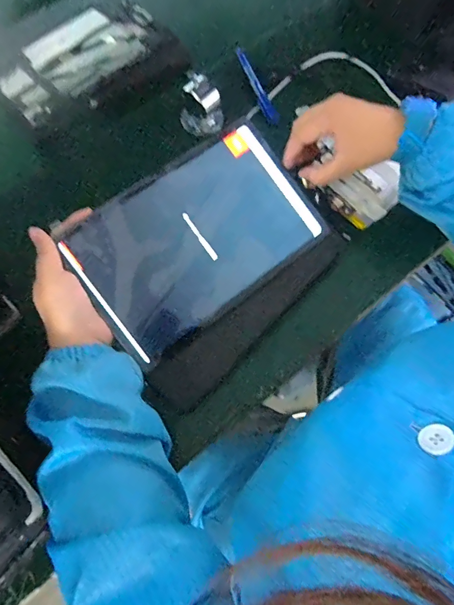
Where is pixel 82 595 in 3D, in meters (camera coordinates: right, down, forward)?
(-0.095, 0.194, 0.251)

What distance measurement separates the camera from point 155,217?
36.6cm

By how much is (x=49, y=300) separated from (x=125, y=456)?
0.475 feet

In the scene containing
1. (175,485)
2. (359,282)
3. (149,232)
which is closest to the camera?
(175,485)

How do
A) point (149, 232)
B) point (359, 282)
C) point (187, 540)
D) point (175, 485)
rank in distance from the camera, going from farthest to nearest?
point (359, 282) > point (149, 232) > point (175, 485) > point (187, 540)

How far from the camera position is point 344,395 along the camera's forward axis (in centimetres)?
30.4

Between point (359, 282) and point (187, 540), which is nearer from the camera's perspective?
point (187, 540)

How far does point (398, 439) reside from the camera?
9.31 inches

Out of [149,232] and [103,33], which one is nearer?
[149,232]

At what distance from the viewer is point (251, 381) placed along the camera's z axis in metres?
0.436

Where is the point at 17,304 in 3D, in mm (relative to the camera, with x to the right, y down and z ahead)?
(-224, 2, 404)

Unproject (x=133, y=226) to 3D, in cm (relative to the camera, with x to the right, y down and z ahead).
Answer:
(-8.9, -7.2, 36.0)

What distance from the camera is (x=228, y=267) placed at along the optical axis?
1.247 feet

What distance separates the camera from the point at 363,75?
1.705ft

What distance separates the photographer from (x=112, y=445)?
293mm

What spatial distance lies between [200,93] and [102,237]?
0.762 ft

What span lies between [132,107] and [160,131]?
0.164ft

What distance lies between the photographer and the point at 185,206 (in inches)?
14.77

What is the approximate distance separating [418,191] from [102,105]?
15.61 inches

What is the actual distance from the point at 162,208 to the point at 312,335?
0.241 metres

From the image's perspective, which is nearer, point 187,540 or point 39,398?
point 187,540

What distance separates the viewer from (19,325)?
398 mm

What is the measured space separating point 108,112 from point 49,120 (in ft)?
0.243
